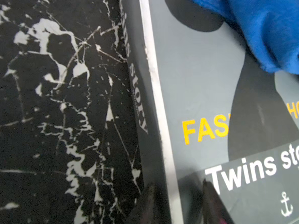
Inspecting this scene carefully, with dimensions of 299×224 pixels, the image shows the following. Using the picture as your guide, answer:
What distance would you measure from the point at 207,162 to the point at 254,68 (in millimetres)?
77

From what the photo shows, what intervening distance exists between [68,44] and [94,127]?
0.05 m

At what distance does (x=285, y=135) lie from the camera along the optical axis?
117 mm

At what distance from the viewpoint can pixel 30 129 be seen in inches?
4.00

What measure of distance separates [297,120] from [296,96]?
0.02 metres

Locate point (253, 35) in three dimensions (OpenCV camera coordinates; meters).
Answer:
(0.072, -0.050, 0.103)

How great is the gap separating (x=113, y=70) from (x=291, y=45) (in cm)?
11.9

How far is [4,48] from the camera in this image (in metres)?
0.10

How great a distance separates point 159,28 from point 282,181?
0.422ft

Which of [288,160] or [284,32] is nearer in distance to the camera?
[284,32]

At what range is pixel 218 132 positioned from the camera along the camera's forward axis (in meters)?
0.10

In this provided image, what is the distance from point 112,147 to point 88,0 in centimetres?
9.1

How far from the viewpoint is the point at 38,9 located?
109 millimetres

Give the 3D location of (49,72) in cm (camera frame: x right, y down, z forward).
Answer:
(-5.5, -2.2, 10.7)

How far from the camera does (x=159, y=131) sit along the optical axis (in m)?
0.09

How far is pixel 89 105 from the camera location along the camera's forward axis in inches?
4.32

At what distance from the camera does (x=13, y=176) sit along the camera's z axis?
9.8cm

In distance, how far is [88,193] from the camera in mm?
104

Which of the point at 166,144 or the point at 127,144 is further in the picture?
the point at 127,144

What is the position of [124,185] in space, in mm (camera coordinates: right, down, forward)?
(-13, 40, 109)
